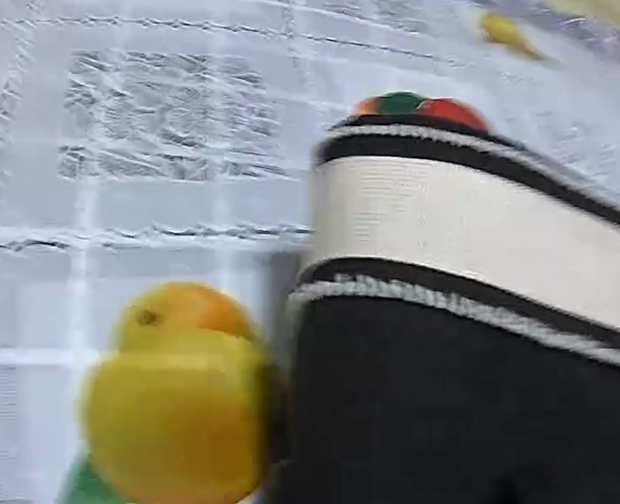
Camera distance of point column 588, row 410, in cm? 11.0 cm
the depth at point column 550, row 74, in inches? 13.6 in
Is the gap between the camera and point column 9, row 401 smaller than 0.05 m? no
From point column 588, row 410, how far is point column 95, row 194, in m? 0.149 m
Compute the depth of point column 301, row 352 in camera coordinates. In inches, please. 4.3 in
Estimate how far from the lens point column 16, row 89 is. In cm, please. 17.0 cm
